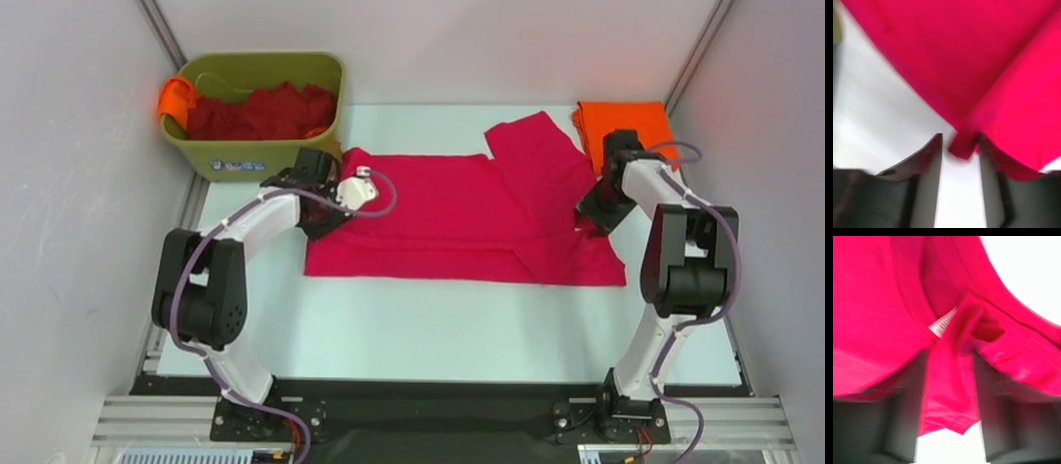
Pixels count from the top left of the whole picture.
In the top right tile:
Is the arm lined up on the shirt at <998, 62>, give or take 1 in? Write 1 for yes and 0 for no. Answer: 0
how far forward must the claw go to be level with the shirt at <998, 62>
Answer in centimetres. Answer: Still 5.0 cm.
